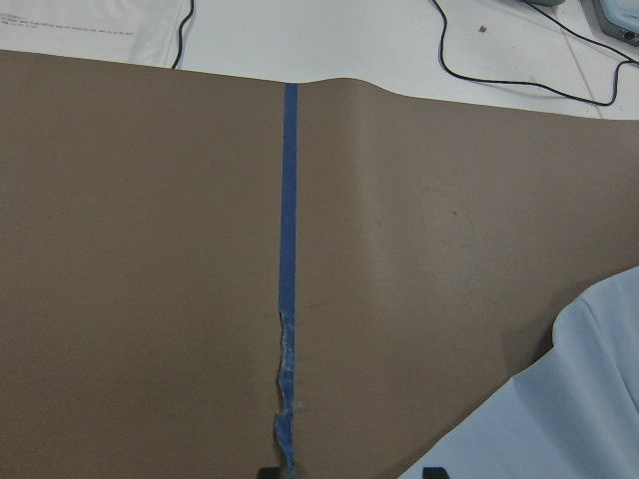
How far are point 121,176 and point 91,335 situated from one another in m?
0.109

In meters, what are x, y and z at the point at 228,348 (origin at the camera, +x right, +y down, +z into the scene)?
(-0.051, 0.059, 0.259)

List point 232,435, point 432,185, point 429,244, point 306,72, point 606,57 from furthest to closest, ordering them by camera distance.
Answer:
point 606,57 → point 306,72 → point 432,185 → point 429,244 → point 232,435

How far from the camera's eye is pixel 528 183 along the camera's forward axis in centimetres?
36.3

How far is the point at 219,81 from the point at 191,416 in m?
0.249

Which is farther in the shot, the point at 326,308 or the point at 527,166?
the point at 527,166

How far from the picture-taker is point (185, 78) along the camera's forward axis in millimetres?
359

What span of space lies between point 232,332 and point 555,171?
0.286 metres

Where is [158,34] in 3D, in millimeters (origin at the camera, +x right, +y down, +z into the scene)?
(-185, -238, 531)

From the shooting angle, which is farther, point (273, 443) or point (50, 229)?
point (50, 229)

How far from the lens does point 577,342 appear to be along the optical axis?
11.45 inches

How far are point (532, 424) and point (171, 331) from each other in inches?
8.36

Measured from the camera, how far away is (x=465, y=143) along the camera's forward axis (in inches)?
14.71

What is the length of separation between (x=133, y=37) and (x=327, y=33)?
0.231 meters

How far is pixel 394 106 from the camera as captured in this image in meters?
0.381

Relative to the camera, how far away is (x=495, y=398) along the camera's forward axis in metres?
0.270

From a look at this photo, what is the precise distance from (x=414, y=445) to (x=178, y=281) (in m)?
0.162

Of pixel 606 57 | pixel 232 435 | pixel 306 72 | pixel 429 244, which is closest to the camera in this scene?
pixel 232 435

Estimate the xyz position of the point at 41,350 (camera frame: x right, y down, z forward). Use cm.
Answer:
(-14.6, 5.7, 24.3)

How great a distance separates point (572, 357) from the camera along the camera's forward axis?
0.282 m

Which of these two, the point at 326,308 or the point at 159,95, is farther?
the point at 159,95

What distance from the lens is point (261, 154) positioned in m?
0.334

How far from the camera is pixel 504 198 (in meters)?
0.351
